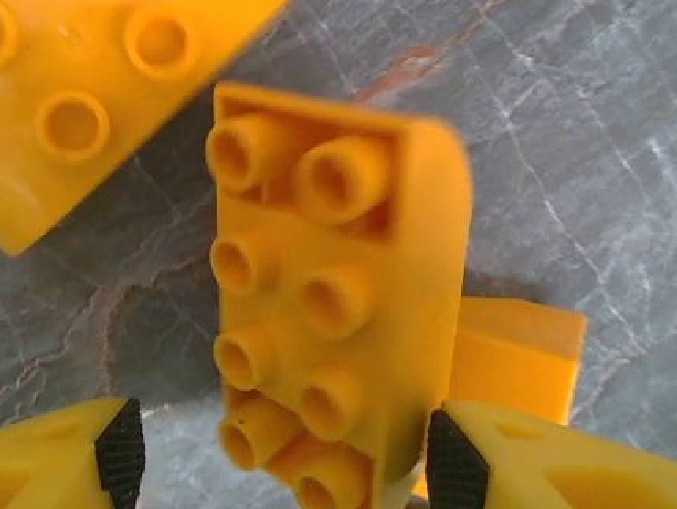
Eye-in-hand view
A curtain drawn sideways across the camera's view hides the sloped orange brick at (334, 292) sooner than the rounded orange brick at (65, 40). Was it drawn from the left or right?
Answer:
Right.
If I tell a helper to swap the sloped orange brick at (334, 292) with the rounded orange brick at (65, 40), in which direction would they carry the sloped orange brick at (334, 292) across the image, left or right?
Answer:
Left.
